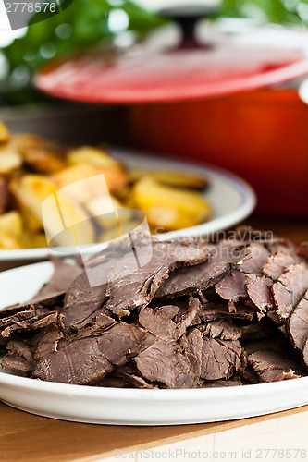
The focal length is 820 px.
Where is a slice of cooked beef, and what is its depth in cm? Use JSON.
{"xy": [91, 356], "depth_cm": 53.9}
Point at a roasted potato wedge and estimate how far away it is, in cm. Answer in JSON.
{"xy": [169, 205], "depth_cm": 77.0}
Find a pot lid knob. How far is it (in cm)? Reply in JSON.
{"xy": [189, 19], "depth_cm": 79.3}
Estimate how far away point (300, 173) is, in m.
0.813
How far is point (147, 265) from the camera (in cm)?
57.8
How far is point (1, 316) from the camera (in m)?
0.572
